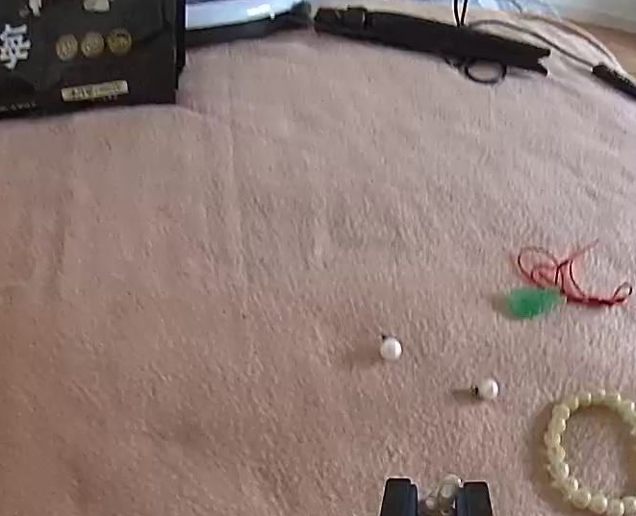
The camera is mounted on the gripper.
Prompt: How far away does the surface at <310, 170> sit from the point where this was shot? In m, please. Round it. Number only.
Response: 0.35

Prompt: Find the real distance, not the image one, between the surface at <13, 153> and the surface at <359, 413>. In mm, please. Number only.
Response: 283

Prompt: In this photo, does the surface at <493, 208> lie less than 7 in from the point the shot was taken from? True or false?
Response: False

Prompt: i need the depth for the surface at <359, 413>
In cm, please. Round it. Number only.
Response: 23

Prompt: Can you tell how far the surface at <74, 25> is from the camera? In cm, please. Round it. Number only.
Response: 36

